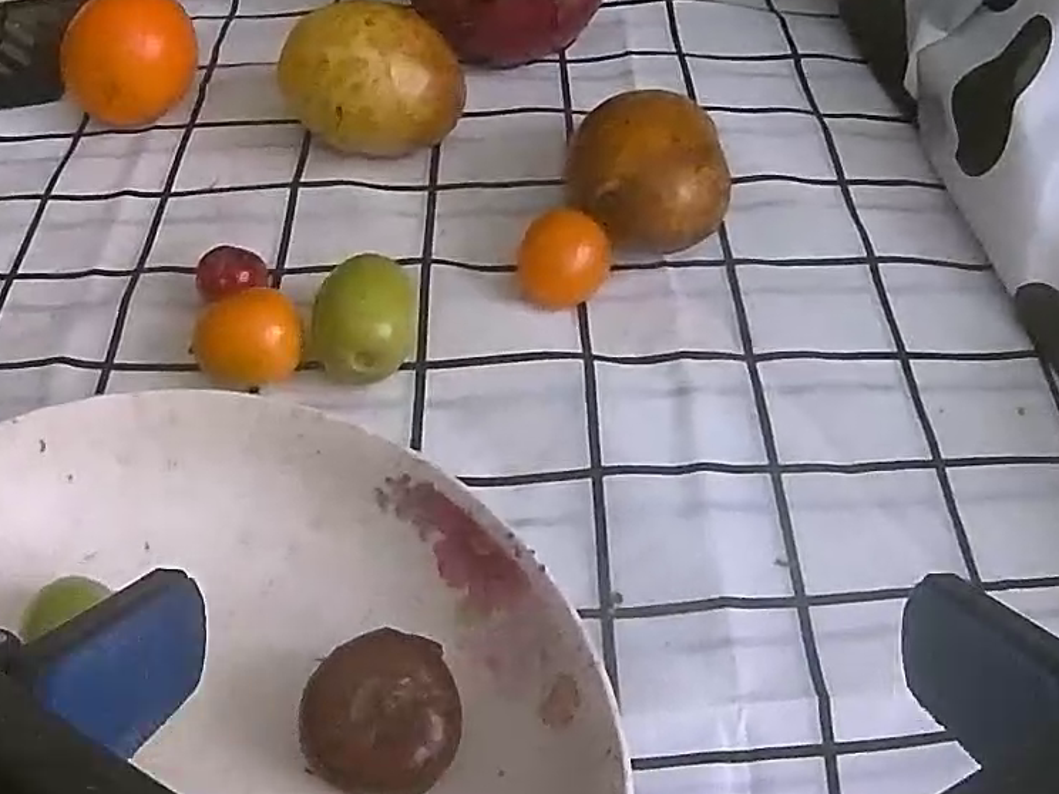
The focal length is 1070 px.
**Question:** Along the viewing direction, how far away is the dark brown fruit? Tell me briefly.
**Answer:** Roughly 0.198 meters.

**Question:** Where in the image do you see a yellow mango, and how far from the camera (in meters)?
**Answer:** (369, 77), 0.328 meters

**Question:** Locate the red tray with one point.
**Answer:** I don't see a red tray.

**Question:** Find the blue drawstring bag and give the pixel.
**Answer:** This photo doesn't show any blue drawstring bag.

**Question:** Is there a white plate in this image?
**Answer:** yes

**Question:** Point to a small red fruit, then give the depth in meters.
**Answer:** (234, 269), 0.300 meters

